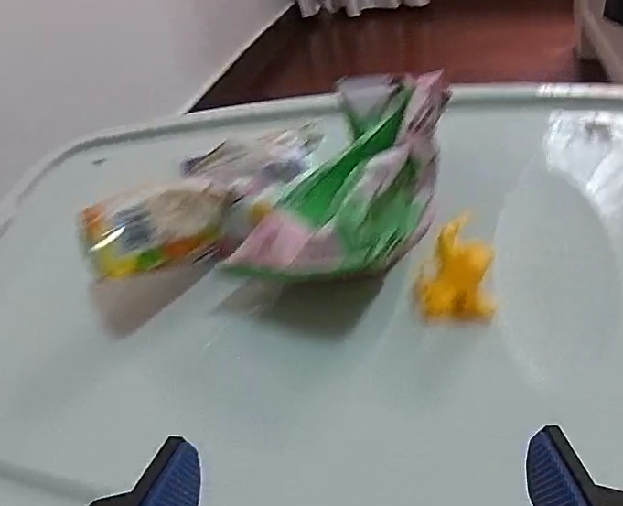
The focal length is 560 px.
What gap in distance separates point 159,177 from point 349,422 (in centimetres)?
31.0

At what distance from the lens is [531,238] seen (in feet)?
1.011

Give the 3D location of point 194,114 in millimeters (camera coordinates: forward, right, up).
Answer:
(544, -118, 139)

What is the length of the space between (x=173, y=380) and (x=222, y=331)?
4.0cm

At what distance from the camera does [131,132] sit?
1.822 feet

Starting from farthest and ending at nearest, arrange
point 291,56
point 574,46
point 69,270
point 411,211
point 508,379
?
point 291,56
point 574,46
point 69,270
point 411,211
point 508,379

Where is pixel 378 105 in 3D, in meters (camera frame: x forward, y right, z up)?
(0.359, 0.042, 0.097)

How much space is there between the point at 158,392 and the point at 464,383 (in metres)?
0.156

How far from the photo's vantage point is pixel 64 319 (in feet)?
1.160

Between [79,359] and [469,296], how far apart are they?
0.231m

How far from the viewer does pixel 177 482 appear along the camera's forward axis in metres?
0.100

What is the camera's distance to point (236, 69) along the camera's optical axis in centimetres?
154.7

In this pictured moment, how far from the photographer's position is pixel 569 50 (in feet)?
4.670

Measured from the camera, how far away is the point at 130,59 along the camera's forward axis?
1111 mm

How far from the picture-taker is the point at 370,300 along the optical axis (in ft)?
0.989

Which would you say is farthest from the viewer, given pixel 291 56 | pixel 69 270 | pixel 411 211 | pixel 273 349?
pixel 291 56

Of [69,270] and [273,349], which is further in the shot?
[69,270]

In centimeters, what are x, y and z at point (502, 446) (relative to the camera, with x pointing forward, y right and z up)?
(21.2, 7.8, -7.9)

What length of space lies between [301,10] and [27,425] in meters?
1.954

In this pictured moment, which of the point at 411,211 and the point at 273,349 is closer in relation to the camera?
the point at 273,349

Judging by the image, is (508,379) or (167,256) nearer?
(508,379)

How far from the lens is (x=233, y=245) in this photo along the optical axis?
0.359 m

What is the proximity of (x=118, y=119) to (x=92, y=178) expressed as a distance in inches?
25.13
